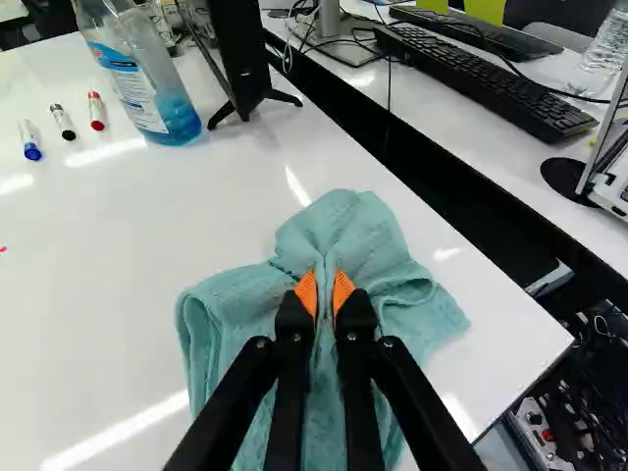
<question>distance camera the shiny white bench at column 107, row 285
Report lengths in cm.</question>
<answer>21.3 centimeters</answer>
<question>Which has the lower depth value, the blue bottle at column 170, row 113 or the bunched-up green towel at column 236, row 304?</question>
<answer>The bunched-up green towel</answer>
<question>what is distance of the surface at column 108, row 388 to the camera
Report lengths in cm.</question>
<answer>16.8 centimeters</answer>
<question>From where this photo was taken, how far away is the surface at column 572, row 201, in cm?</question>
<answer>26.5 centimeters</answer>
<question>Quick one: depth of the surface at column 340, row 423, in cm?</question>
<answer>13.3 centimeters</answer>
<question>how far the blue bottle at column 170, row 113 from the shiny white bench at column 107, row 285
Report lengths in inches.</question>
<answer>8.7 inches</answer>
